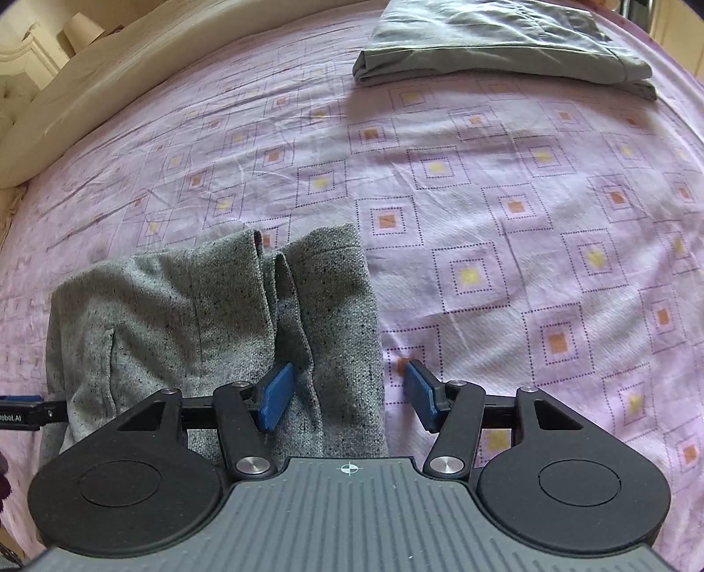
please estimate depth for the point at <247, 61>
0.372 m.
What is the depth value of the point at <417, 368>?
0.116 m.
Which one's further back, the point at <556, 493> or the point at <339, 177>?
The point at <339, 177>.
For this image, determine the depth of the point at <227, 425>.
0.071 m.
